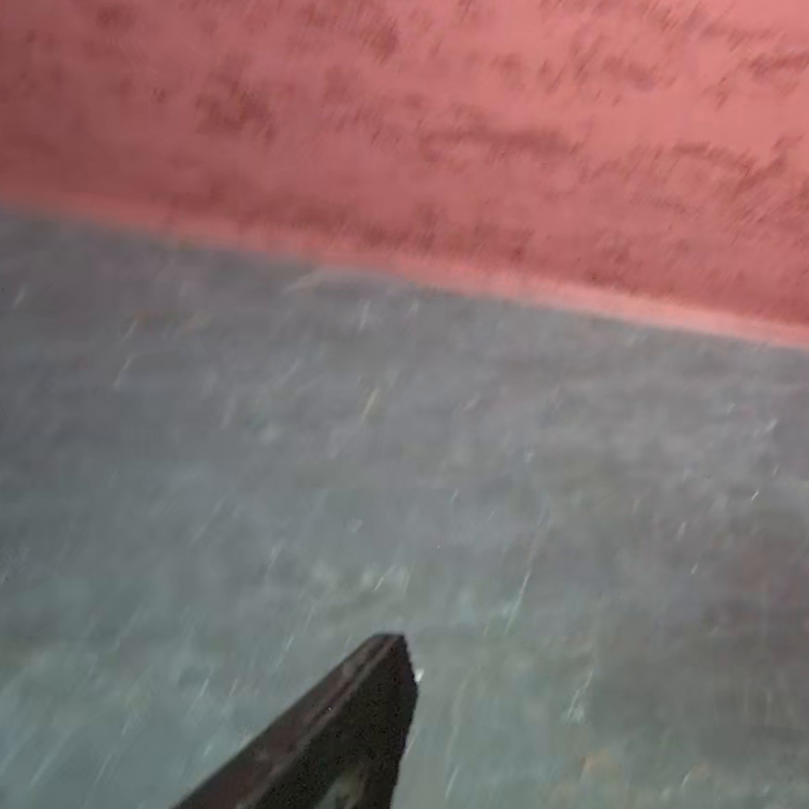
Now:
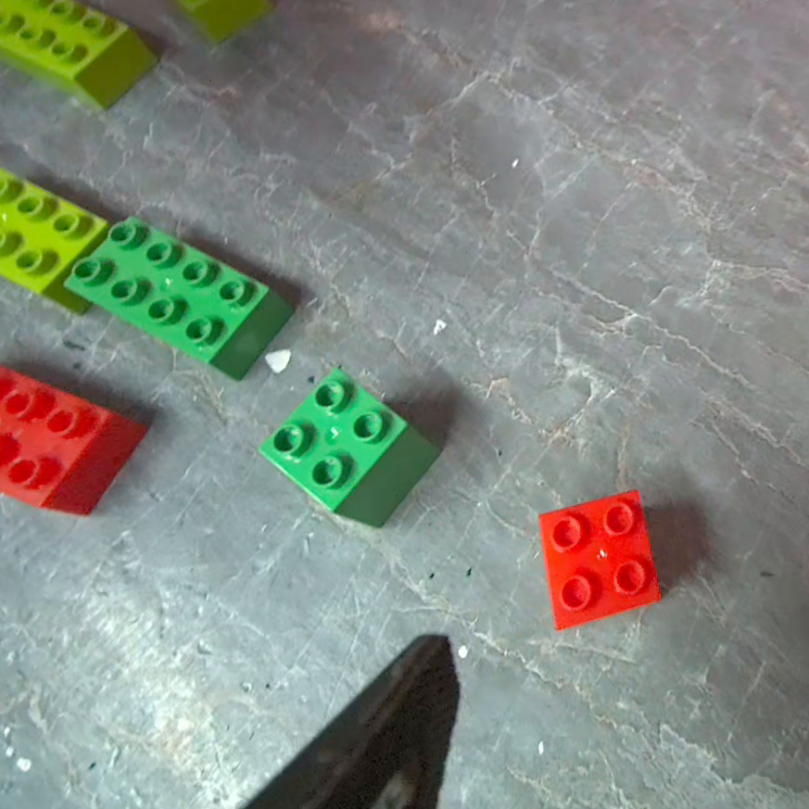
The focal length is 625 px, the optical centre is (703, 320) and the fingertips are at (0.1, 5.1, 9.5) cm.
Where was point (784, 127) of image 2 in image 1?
[301, 565]
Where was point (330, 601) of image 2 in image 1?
out of view
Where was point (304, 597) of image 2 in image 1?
out of view
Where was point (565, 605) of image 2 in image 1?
out of view
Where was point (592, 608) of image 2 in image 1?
out of view
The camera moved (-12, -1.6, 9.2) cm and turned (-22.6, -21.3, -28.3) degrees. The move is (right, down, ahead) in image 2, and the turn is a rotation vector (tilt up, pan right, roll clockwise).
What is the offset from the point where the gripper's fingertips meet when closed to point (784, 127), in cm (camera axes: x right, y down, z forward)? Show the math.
In image 1: (301, 565)
Lens distortion: small
Corrected for the turn = (301, 565) rotated by (22.6, 21.3, 28.3) degrees = (576, 168)
Shift in x = 576 - 784 = -208 px
Pixels from centre = 576 - 703 = -127 px
Depth = (focal length · move right - pixels from centre · move ahead) / shift = (625 · (-12) - (-127) · 9.2) / (-208) = (-7500 - (-1168.4)) / (-208) = -6331.6 / (-208) = 30.4 cm
Right of the camera ≈ 3.9 cm
Down from the camera ≈ -8.8 cm
From the fingertips = (right, down, depth) - fingertips = (3.9, -8.8, 30.4) - (0.1, 5.1, 9.5) = (3.8, -13.9, 20.9) cm
Would the fingertips close on that exact spot? no
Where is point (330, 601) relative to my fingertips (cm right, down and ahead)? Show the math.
In image 1: out of view, so can't triangulate
Depth ≈ 21.2 cm
Right of the camera ≈ -12.7 cm
Down from the camera ≈ 8.9 cm
From the fingertips = (right, down, depth) - fingertips = (-12.7, 8.9, 21.2) - (0.1, 5.1, 9.5) = (-12.8, 3.8, 11.7) cm
Would the fingertips close on that exact spot? no
